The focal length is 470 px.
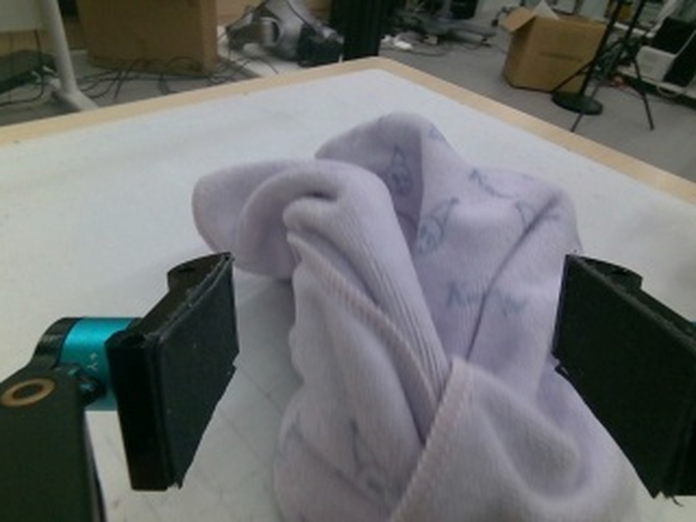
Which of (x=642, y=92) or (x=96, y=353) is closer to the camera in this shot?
(x=96, y=353)

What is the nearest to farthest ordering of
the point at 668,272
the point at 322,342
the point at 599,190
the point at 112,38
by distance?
the point at 322,342 → the point at 668,272 → the point at 599,190 → the point at 112,38

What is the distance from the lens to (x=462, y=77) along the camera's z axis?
262.7cm

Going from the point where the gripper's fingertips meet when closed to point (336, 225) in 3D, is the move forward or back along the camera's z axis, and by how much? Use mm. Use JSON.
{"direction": "forward", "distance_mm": 25}

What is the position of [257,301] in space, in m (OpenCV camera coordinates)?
(-0.047, 0.021, 0.249)

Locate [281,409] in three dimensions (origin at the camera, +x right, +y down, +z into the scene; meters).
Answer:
(-0.028, 0.063, 0.201)

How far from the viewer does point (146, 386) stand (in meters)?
0.067

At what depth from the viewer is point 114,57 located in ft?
6.856

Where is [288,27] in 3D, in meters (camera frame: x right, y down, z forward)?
(-0.295, -1.153, 2.320)

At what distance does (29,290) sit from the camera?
0.772 feet

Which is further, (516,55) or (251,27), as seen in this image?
(516,55)

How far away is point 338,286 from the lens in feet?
0.444

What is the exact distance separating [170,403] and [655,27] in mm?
3476

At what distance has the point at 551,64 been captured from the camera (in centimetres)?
249.1

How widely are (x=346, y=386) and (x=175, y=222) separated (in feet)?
0.660

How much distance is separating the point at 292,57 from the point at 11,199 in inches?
91.03

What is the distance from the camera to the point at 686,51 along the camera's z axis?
8.691 feet

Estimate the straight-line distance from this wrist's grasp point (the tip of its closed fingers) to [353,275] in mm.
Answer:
26

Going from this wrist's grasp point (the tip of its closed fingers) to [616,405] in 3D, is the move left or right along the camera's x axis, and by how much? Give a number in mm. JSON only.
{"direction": "right", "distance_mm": 35}

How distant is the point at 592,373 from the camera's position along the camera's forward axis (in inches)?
3.41

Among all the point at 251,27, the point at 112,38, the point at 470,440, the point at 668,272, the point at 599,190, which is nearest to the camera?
the point at 470,440

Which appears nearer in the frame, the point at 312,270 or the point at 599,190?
the point at 312,270

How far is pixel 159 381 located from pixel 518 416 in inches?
3.75

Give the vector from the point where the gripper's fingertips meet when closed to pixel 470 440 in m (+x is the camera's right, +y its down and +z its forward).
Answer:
(0.020, 0.037, 0.003)

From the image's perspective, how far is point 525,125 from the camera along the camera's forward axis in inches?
21.04

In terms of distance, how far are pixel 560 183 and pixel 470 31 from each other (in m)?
3.414

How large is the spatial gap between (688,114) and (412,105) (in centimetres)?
285.3
